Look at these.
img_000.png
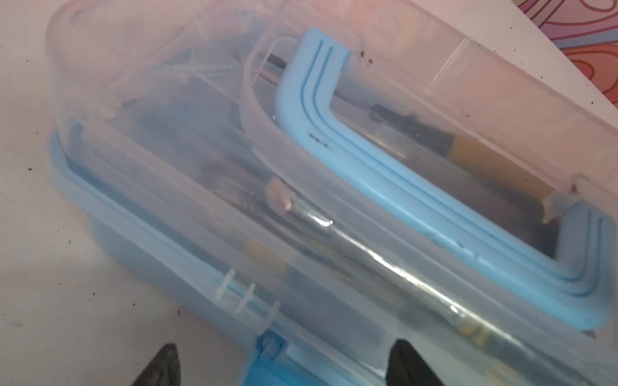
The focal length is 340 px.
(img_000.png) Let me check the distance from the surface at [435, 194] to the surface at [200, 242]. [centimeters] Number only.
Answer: 8.0
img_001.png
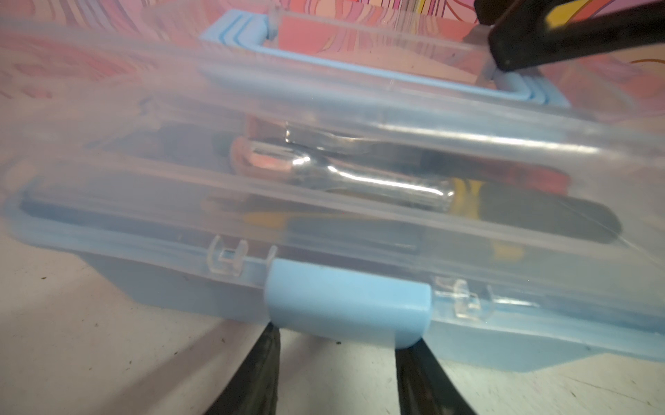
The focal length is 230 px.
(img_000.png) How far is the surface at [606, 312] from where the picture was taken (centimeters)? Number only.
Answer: 11.4
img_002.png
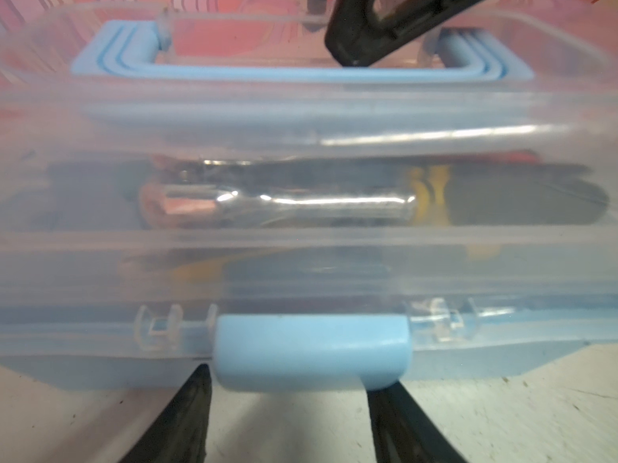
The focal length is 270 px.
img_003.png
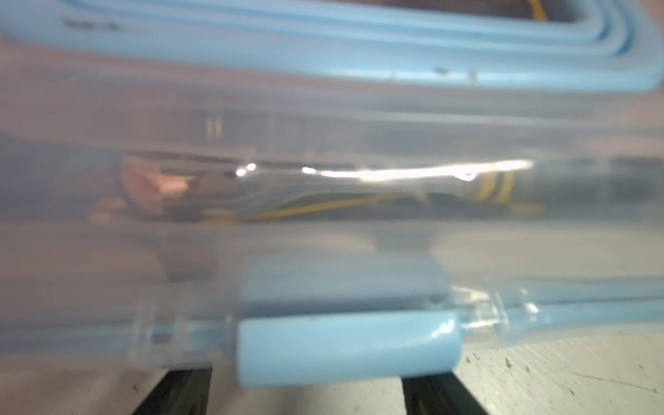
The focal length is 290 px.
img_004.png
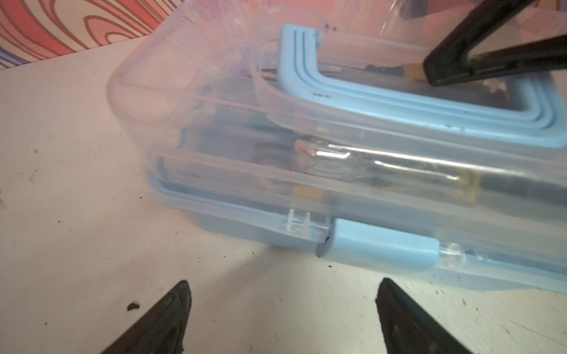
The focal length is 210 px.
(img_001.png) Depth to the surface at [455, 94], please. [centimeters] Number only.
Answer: 6.3
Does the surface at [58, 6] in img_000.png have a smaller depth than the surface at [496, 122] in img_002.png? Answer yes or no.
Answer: No.
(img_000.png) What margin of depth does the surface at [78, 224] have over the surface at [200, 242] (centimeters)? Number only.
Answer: 6.1
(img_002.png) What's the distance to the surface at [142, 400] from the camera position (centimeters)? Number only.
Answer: 12.3
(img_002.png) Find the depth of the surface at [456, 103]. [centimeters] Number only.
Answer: 6.4
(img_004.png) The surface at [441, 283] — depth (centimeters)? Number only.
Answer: 16.7
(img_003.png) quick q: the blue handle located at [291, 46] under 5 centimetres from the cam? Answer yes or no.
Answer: No.
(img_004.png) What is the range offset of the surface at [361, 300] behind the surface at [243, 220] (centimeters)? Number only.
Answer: 4.8
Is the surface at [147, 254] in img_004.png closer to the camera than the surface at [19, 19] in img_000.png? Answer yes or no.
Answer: Yes.
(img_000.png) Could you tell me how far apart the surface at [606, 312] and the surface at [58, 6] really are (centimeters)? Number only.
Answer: 36.1
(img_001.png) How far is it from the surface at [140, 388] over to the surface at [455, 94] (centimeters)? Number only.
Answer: 17.3
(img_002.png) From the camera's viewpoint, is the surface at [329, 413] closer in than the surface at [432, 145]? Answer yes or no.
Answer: No.
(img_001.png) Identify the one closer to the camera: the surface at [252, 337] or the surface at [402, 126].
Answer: surface at [402, 126]
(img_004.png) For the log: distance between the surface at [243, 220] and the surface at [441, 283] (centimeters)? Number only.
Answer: 17.0
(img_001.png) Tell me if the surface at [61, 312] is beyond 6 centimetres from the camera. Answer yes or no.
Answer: Yes.
